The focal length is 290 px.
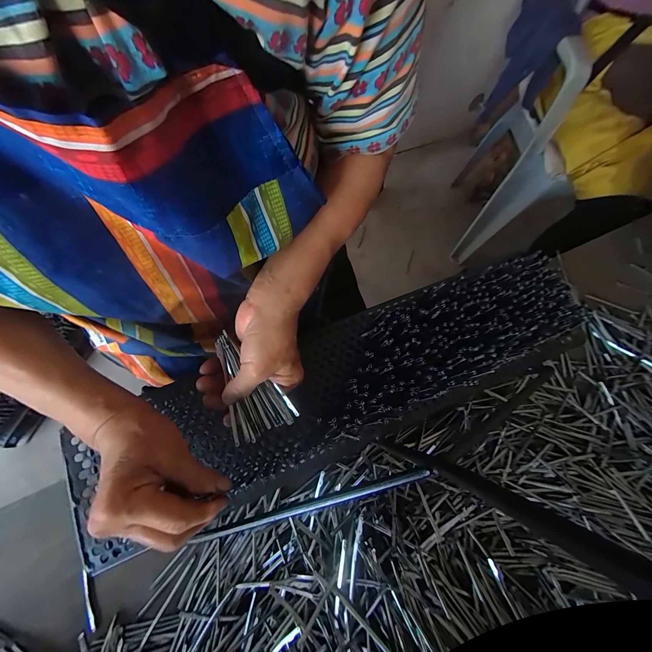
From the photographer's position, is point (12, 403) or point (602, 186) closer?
point (602, 186)

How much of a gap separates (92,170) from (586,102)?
0.994 m

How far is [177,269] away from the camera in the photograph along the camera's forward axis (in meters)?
0.255

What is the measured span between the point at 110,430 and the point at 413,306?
0.307m

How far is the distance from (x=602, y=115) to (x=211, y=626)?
3.821 ft

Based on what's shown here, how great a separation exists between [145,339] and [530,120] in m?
1.074

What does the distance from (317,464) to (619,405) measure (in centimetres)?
43.1

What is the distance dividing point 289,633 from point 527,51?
1185 millimetres

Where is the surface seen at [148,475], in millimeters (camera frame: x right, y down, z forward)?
(-129, 109, 210)

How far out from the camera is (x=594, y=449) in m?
0.385

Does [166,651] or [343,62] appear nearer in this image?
[343,62]

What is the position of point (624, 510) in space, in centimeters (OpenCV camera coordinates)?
(36.8, 22.7, 35.5)

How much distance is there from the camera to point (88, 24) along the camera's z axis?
12.2 centimetres

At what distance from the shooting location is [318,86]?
220mm

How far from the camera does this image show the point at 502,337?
0.326 meters

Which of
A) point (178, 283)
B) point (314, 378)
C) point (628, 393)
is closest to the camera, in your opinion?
point (178, 283)

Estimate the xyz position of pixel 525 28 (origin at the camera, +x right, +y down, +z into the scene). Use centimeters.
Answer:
(48.3, -72.0, 69.8)

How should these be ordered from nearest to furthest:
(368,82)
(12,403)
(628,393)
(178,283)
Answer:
(368,82), (178,283), (628,393), (12,403)

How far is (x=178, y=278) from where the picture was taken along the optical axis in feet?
0.846

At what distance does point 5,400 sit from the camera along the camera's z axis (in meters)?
0.774

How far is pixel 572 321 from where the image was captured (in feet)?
1.115

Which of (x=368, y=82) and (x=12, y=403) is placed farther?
(x=12, y=403)

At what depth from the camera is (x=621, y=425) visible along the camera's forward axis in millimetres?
403
